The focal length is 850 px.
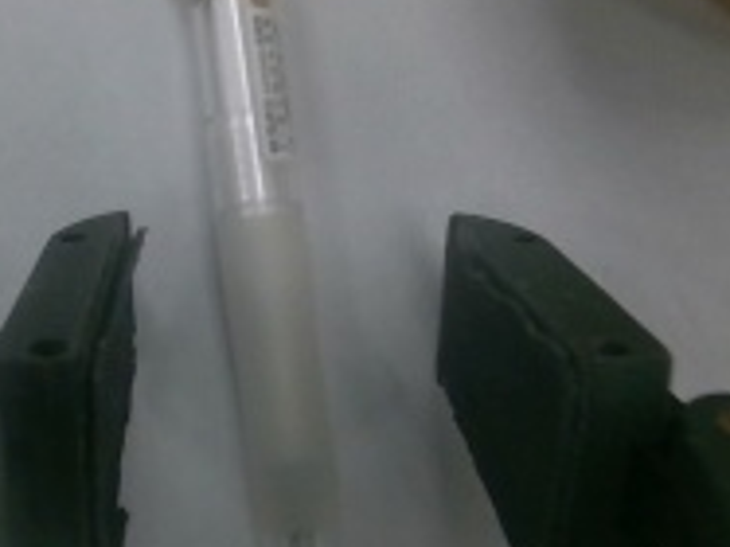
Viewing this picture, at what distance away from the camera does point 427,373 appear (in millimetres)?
119

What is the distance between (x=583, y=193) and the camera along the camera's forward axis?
4.84 inches

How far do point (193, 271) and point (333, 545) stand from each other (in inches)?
1.61

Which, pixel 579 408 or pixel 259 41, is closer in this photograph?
pixel 579 408

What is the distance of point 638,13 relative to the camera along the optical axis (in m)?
0.126

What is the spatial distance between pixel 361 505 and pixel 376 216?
3.9 cm

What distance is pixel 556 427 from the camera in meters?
0.075

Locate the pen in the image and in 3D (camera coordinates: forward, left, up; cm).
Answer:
(259, 150), at (11.6, 1.5, 1.7)

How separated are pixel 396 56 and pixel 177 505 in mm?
69

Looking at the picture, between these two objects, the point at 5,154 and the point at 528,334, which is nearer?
the point at 528,334

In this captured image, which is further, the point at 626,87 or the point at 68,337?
the point at 626,87

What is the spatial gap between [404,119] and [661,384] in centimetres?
5.9

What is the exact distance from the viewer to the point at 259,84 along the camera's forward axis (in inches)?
4.62

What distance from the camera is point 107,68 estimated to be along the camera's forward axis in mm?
115

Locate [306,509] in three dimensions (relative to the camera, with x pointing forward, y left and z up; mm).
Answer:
(114, 8, -31)

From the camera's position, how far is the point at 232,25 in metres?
0.117

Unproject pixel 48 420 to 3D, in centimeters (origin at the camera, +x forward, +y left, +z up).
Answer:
(6.7, 2.6, -1.2)

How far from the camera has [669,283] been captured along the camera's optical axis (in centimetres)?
12.4
